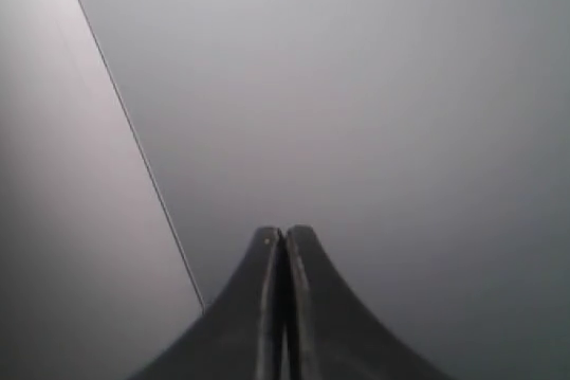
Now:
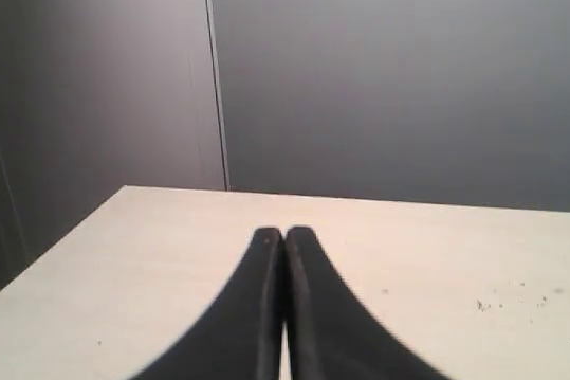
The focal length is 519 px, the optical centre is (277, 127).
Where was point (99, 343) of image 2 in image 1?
out of view
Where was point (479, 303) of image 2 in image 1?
out of view
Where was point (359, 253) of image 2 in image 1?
out of view
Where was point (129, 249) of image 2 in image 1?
out of view
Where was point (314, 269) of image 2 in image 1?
on the gripper
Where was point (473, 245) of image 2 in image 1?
out of view
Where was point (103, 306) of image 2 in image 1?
out of view
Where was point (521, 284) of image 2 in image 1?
out of view
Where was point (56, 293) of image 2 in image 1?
out of view
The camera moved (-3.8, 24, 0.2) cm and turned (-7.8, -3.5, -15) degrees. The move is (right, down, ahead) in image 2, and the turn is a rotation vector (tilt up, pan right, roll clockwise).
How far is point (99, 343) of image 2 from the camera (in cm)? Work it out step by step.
In image 1: out of view, so can't triangulate
Depth by eye ~ 46.9 cm
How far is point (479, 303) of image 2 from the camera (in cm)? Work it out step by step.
In image 1: out of view, so can't triangulate
Depth by eye ~ 50.0 cm
